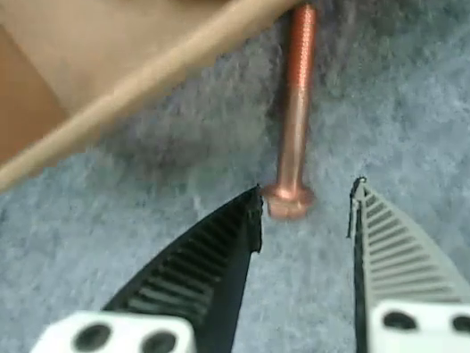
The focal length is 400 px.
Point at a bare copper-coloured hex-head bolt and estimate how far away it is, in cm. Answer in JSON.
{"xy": [290, 198], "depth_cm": 14.7}
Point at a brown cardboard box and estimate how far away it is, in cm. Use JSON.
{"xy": [87, 54], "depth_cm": 14.9}
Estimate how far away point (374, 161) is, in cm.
15.1
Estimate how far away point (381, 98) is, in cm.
14.5
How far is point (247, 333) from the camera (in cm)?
17.5
